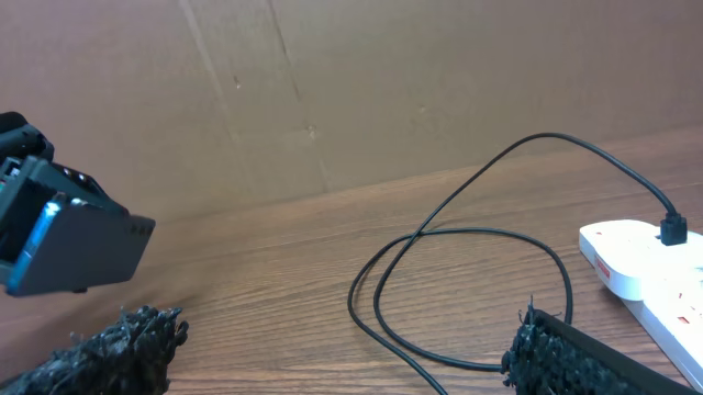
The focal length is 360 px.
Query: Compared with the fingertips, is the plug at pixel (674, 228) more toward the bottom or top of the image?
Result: The plug at pixel (674, 228) is closer to the top edge than the fingertips.
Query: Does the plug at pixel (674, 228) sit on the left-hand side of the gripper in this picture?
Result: nope
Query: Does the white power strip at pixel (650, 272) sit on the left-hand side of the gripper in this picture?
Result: nope
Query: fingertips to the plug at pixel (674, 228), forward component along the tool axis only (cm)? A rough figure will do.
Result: The plug at pixel (674, 228): 15 centimetres.
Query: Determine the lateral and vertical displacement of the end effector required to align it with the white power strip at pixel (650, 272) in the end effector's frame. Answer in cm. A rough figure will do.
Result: It's 22 centimetres to the right and 9 centimetres down.
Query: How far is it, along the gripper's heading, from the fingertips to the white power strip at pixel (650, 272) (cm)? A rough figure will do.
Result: The white power strip at pixel (650, 272): 14 centimetres.
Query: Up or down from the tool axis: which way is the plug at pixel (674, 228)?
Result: For pointing at the plug at pixel (674, 228), the required vertical shift in the tool frame is down.
